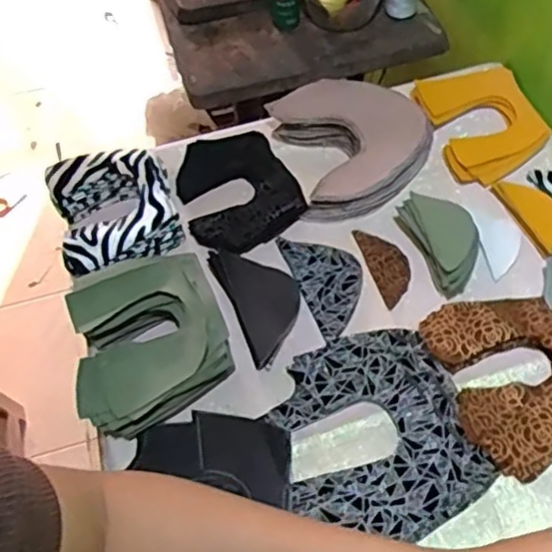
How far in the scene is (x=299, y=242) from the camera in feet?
2.49

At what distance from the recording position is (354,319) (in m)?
0.68

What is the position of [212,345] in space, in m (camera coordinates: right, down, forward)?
(-0.061, 0.067, 0.643)

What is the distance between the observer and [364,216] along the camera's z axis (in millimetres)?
772

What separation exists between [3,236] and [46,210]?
0.12 m

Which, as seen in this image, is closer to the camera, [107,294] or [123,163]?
[107,294]

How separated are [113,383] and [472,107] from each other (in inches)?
21.70

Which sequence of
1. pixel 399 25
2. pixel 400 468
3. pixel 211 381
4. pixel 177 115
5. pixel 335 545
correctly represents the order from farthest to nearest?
pixel 177 115
pixel 399 25
pixel 211 381
pixel 400 468
pixel 335 545

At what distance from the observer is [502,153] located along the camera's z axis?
0.78 metres

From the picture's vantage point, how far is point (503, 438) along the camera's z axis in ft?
1.94

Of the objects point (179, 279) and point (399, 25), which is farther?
point (399, 25)

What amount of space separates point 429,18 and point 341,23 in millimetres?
132

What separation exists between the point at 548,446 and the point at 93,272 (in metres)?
0.48

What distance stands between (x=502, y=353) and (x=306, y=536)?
0.36 metres

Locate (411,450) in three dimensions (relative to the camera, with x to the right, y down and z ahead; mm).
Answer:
(123, 157, 597)

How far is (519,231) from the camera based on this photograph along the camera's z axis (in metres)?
0.73

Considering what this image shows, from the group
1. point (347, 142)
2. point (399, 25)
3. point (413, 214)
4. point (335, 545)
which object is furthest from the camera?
point (399, 25)

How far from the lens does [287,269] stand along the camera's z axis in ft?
2.41

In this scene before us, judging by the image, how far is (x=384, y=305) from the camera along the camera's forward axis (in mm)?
692

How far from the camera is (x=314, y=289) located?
2.340 ft

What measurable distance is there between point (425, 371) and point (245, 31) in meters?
0.62

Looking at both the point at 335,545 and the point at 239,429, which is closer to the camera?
the point at 335,545

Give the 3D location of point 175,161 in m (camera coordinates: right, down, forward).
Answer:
(-0.122, -0.140, 0.804)
